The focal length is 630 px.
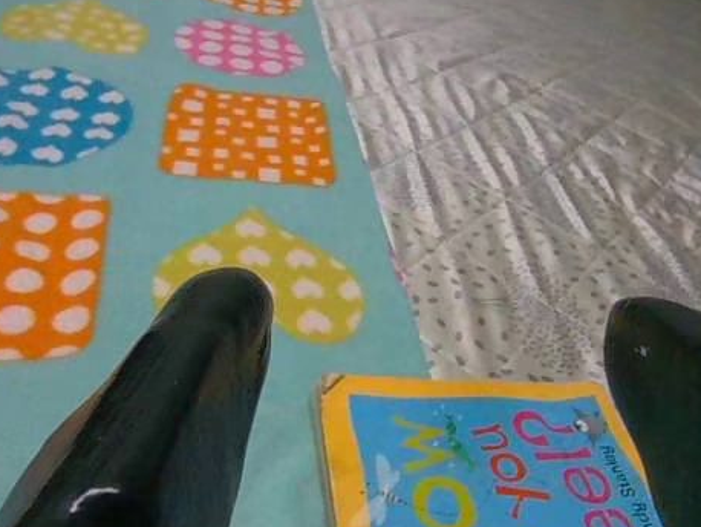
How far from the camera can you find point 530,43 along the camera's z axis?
88.1cm

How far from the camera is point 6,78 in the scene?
0.514m

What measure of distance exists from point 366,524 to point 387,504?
0.015 meters

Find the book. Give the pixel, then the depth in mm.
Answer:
(502, 521), 293 mm

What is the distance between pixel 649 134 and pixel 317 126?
42.1 cm

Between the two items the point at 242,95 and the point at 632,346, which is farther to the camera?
the point at 242,95

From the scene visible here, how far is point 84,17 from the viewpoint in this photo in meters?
0.628

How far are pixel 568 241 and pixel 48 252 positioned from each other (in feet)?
1.251

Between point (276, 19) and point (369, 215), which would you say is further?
point (276, 19)

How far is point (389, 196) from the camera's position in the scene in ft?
1.651

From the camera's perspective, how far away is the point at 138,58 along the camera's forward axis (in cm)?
58.6

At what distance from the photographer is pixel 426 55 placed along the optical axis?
0.752m

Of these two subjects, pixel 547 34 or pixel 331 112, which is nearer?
pixel 331 112

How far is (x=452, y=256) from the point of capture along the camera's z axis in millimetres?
461

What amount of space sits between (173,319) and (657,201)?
2.003ft

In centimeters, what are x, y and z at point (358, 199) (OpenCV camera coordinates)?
(0.7, -4.9, 48.5)

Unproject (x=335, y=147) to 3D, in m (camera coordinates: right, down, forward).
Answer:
(-0.012, -0.099, 0.536)

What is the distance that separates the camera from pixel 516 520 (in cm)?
29.6
